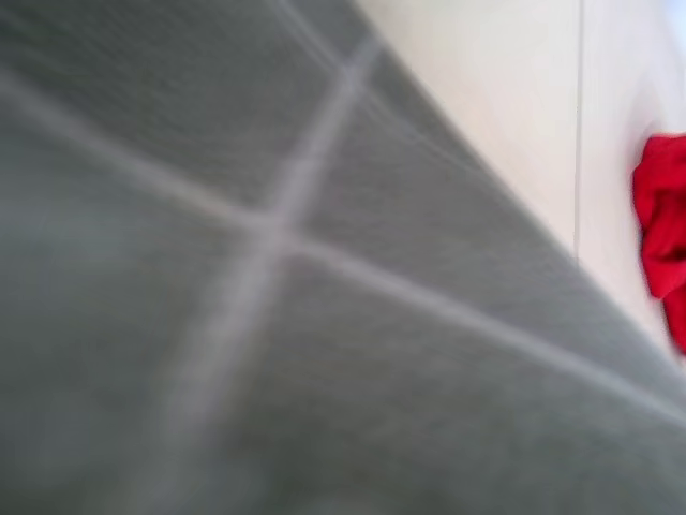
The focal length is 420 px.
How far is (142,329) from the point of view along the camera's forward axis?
12.0cm

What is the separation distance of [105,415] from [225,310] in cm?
4.2

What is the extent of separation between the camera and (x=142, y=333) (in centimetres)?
12.0

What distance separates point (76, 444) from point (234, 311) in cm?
5.2

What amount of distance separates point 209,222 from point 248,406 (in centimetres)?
5.8

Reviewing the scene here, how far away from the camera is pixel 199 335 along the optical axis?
0.412 ft

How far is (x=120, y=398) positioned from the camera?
0.111 metres

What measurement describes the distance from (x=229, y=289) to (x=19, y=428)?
6.1 centimetres

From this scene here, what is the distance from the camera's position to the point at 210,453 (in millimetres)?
117

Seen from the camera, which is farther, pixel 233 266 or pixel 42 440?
pixel 233 266

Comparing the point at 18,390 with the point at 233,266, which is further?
the point at 233,266

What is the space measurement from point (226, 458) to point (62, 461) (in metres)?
0.040

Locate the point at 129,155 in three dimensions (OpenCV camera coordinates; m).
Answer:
(-0.064, -0.031, 0.129)

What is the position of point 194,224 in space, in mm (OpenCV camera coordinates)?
(-44, -10, 131)

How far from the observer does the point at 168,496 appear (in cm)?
10.9

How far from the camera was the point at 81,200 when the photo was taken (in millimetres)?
120

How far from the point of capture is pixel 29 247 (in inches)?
4.09

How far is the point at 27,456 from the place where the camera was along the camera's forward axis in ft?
0.313

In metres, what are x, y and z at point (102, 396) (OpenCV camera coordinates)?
(-0.061, 0.036, 0.108)
